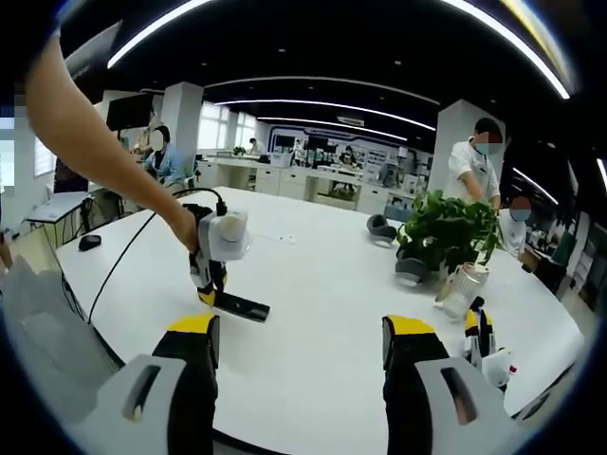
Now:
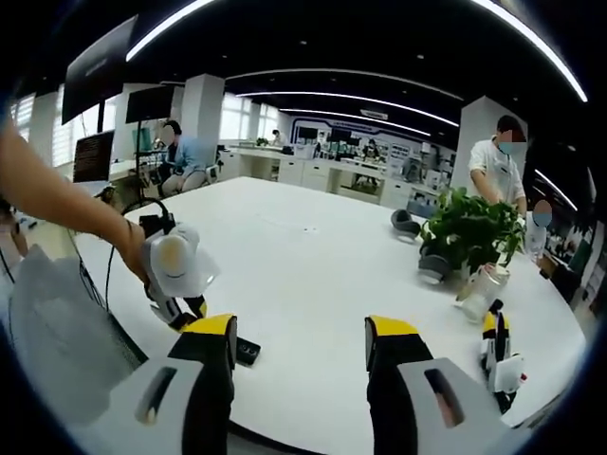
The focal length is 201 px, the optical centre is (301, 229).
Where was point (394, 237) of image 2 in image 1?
[370, 242]
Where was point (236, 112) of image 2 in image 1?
[214, 121]
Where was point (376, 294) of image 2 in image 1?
[354, 298]
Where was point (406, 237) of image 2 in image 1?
[382, 242]
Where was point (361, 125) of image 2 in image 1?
[338, 132]
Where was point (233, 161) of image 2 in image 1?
[211, 171]
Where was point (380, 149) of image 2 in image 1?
[357, 155]
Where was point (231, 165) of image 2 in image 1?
[209, 175]
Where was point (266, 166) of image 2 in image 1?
[243, 175]
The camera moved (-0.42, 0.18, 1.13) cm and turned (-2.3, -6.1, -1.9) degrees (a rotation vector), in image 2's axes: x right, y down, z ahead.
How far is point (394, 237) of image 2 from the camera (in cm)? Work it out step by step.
Same point in image 1: (370, 242)
Lens distortion: too large to triangulate
Depth ≈ 75.7 cm
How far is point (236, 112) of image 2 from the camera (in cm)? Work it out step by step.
Same point in image 1: (214, 121)
Lens distortion: too large to triangulate
Depth ≈ 423.8 cm
